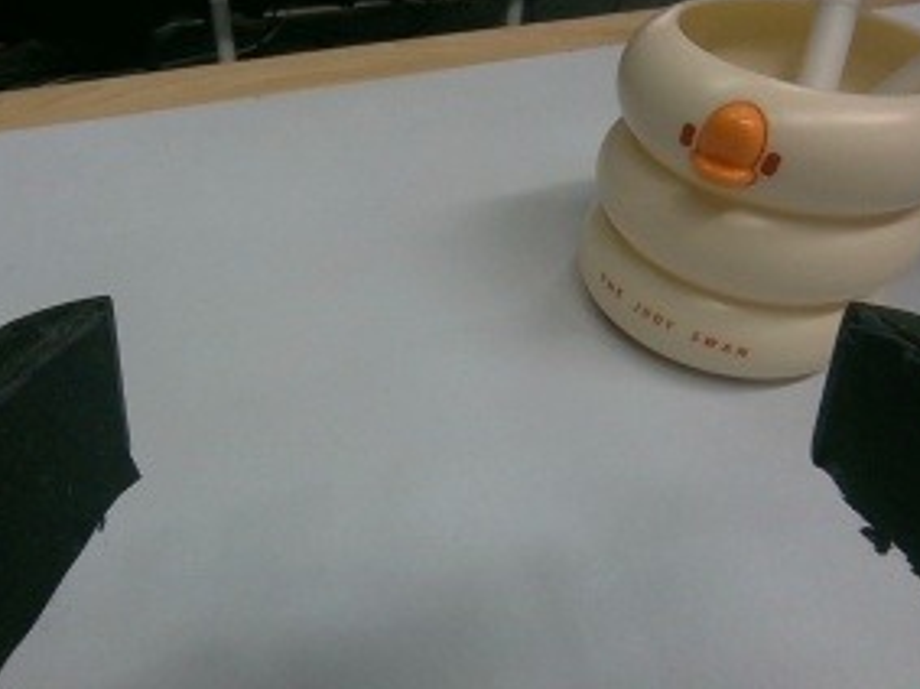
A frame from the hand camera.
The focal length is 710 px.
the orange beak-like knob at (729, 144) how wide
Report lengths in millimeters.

Probably around 16 mm.

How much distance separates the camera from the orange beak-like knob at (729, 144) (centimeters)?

18.1 cm.

